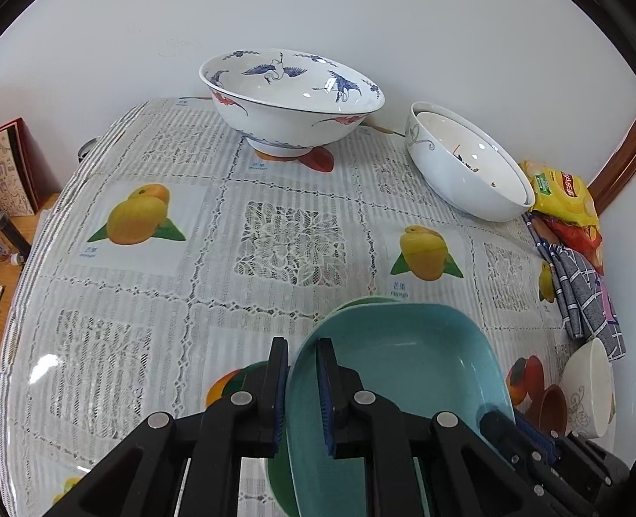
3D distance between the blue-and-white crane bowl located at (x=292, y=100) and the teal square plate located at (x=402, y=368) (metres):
0.306
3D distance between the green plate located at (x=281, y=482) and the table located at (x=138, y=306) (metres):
0.137
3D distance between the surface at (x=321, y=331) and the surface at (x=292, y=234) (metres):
0.100
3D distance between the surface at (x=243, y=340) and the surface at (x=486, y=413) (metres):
0.164
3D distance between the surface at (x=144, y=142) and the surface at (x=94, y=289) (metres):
0.176
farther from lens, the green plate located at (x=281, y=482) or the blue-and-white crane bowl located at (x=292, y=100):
blue-and-white crane bowl
